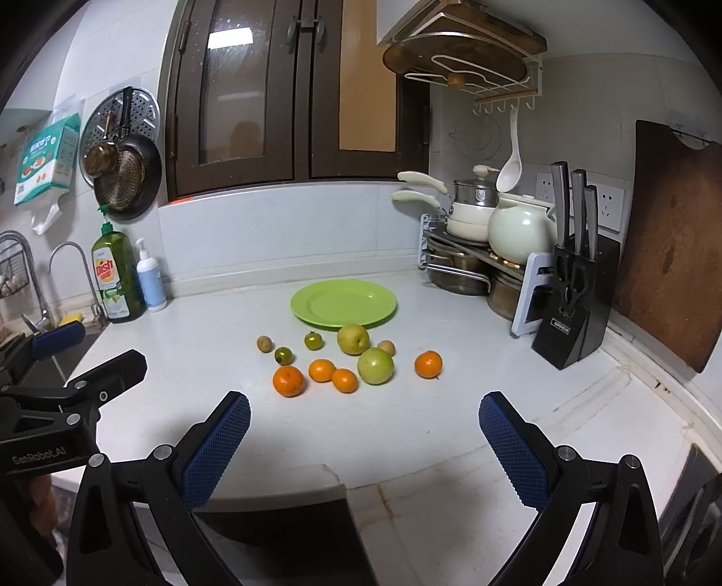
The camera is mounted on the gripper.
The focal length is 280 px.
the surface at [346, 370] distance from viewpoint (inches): 14.6
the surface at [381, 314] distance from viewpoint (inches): 21.2
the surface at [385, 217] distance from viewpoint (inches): 29.2
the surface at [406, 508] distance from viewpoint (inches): 8.5
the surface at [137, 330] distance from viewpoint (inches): 18.9
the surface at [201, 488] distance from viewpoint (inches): 2.5
